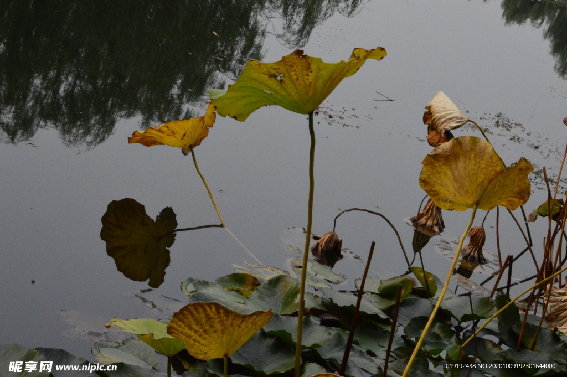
Prompt: Give the depth of the lotus stem located at (207,188) relative to the camera. Give it in m.
Response: ~1.51 metres.

